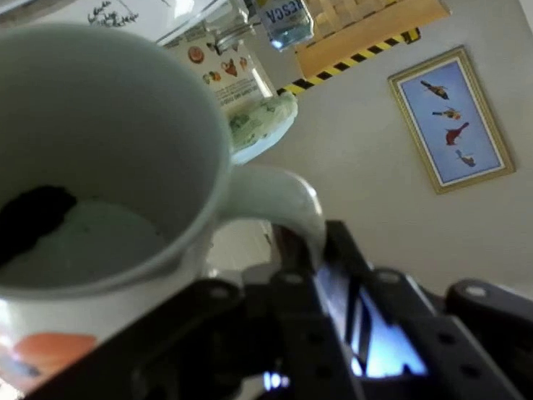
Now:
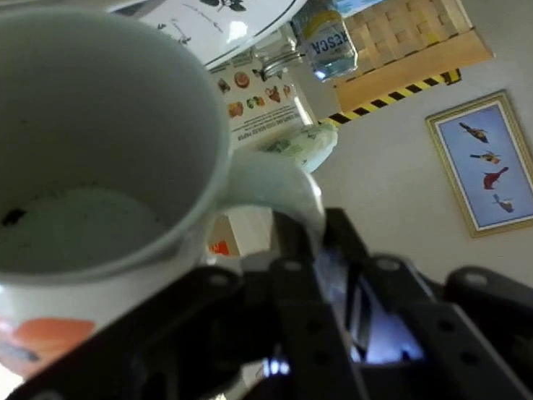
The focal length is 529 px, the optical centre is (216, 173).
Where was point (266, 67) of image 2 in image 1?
[219, 41]
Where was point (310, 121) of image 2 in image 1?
[269, 92]
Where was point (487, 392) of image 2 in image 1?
on the gripper
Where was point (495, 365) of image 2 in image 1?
on the gripper
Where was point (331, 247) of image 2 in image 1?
on the gripper
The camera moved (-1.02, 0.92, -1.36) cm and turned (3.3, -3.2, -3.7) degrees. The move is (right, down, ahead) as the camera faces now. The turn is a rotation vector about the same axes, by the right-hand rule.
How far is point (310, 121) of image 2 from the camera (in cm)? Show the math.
Match in image 1: (269, 92)
Lens distortion: small
With the camera's turn undone = (269, 92) rotated by (-3.3, 3.2, 3.7) degrees = (303, 127)
Parallax in x = 303 - 310 = -7 px, too small to triangulate
Depth ~ 64.1 cm
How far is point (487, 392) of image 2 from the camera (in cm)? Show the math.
Match in image 1: it moves with the camera, so can't triangulate
Depth ~ 7.6 cm
